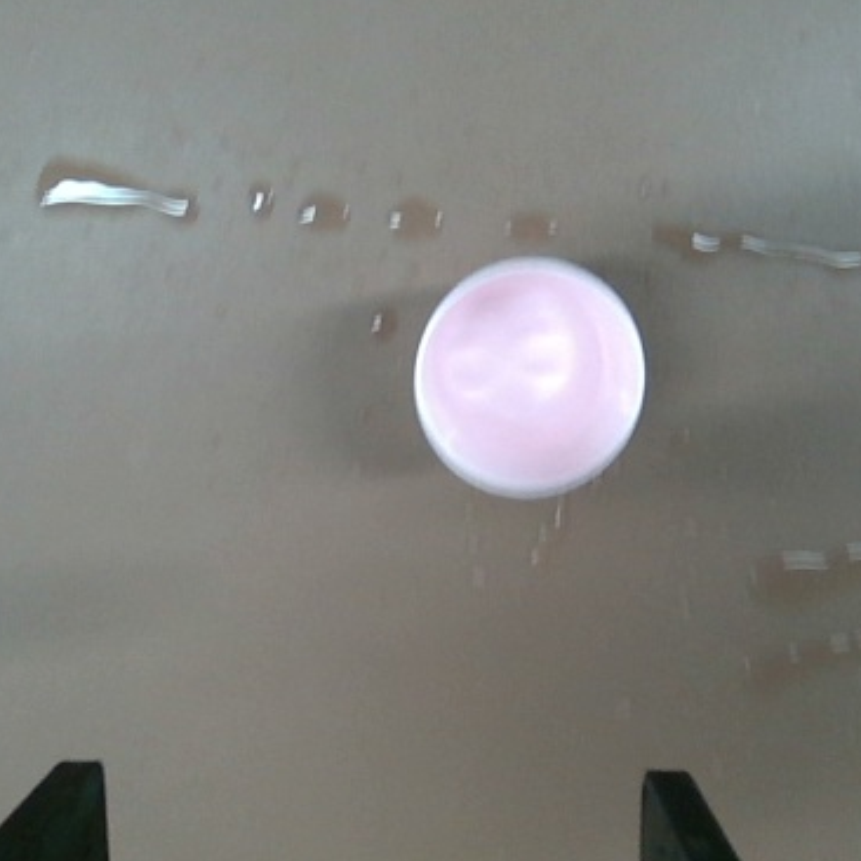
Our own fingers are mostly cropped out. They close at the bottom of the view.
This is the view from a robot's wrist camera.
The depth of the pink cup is 30.2 centimeters.
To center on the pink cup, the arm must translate right.
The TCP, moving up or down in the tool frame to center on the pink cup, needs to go 8.9 centimeters up.
